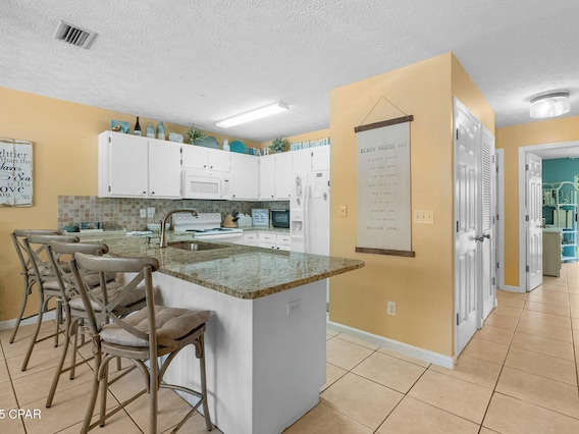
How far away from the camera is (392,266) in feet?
8.68

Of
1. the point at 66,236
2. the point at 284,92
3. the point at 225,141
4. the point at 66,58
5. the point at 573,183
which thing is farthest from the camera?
the point at 573,183

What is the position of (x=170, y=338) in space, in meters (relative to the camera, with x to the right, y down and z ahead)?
(-0.54, 0.55, 1.39)

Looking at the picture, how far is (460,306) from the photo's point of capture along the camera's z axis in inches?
100

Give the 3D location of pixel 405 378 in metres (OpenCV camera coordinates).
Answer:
(0.84, 1.17, 2.19)

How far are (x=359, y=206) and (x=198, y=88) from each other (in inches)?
79.4

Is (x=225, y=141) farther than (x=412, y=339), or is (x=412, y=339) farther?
(x=225, y=141)

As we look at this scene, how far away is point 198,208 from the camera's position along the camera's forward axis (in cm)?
478

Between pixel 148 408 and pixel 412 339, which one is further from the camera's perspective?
pixel 412 339

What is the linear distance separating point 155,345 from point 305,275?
0.71m

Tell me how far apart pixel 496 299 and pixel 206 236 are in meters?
3.99

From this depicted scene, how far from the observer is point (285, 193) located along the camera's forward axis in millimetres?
4868

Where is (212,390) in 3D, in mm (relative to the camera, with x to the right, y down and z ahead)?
(-426, 963, 1695)

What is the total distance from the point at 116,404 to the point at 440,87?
10.5 ft

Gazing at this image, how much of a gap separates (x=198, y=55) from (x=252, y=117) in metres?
1.46

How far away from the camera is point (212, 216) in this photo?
490 centimetres

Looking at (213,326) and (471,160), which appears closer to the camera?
(213,326)

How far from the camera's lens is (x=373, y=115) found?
276 cm

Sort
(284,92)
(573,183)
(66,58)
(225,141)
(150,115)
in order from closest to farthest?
(66,58), (284,92), (150,115), (225,141), (573,183)

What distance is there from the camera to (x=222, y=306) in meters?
1.63

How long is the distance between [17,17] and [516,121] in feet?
17.5

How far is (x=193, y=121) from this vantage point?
428 cm

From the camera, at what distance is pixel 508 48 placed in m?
2.31
